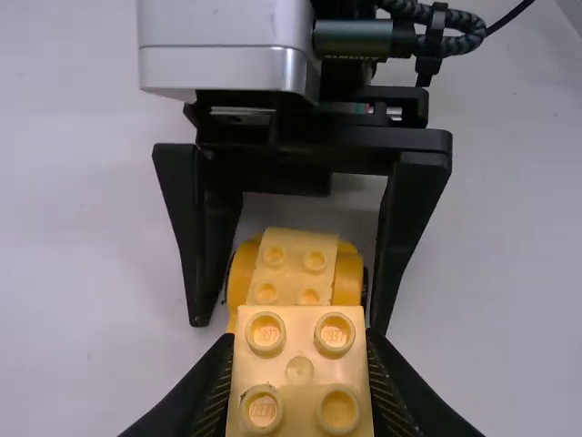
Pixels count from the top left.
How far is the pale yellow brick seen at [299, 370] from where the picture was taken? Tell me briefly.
3 in or so.
